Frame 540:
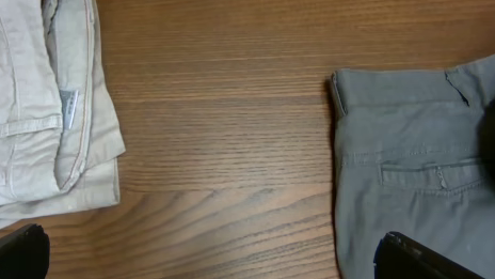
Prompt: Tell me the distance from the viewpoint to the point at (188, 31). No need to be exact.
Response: 363 mm

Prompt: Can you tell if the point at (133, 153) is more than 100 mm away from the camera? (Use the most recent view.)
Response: yes

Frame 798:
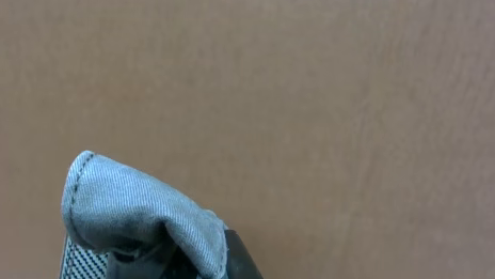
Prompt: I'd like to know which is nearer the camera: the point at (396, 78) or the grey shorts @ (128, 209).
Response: the grey shorts @ (128, 209)

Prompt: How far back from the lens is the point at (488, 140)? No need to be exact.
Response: 256 mm

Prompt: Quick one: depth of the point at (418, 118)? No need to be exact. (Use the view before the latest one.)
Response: 379 mm

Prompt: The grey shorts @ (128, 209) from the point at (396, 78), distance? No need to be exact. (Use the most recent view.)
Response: 214 mm

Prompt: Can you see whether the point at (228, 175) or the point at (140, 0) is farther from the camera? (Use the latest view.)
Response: the point at (228, 175)

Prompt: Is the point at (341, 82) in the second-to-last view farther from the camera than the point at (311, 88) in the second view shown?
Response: yes

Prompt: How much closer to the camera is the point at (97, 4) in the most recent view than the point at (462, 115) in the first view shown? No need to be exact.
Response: 159 mm

